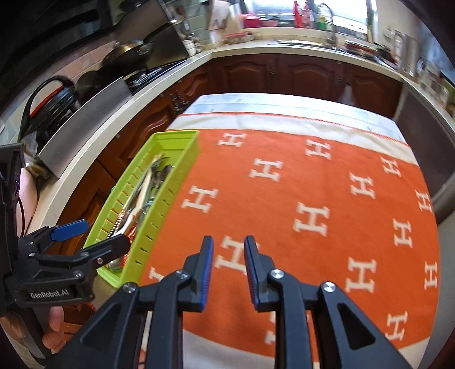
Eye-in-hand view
How much distance separates the camera from the table at (255, 105) in metres? 0.425
Can you tell how far the spot at pixel (204, 151) is from the camera in metres? 0.340
Camera-wise, the spot at pixel (188, 62) or the spot at pixel (351, 142), which is closer? spot at pixel (351, 142)
What's the length of the vector from the table at (255, 105) to the spot at pixel (241, 52) in metres? 0.554
camera to the spot at pixel (261, 313) distance pls
(in metres) 0.166
